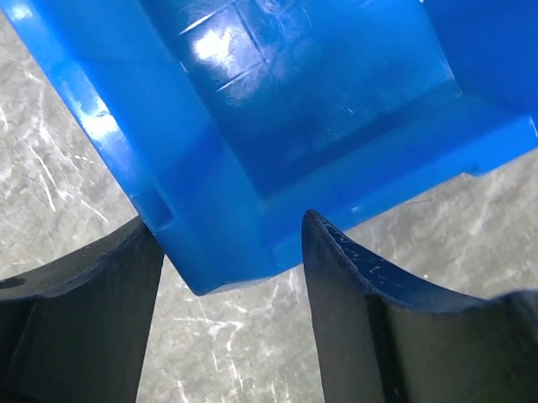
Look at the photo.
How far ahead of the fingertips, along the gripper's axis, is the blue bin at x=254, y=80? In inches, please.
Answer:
About 3.5 inches.
